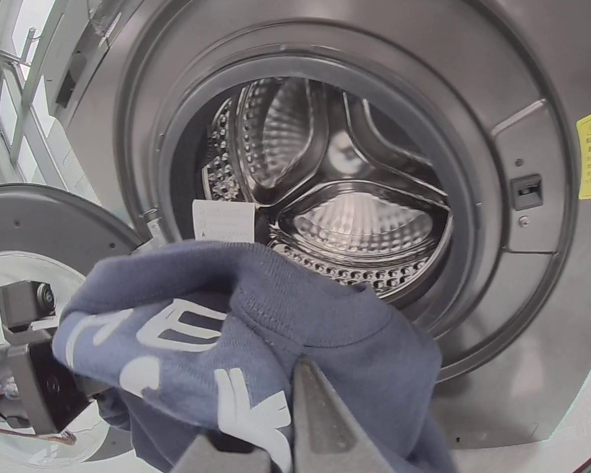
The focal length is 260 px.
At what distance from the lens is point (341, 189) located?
19.80 inches

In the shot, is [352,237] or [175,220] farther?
[352,237]

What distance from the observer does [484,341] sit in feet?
0.687

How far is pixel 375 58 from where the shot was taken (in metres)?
0.134

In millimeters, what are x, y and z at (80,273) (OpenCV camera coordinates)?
(-265, 51, 258)

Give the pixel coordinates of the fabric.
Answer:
(245, 323)

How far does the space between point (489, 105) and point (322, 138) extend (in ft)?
1.161

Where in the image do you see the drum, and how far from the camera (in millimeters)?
(336, 184), 500 millimeters

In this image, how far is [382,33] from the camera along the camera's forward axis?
12.5cm

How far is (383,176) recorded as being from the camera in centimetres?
45.2

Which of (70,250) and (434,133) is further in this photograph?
(70,250)

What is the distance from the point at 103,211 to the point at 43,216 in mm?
77

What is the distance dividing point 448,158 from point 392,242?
0.383m

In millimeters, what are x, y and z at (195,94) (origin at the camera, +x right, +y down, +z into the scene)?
(-82, -117, 186)

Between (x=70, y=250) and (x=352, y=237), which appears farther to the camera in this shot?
(x=352, y=237)

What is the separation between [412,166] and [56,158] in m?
2.734

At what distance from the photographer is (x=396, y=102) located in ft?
0.464

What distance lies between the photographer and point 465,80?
0.122m

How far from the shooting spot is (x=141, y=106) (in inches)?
8.54
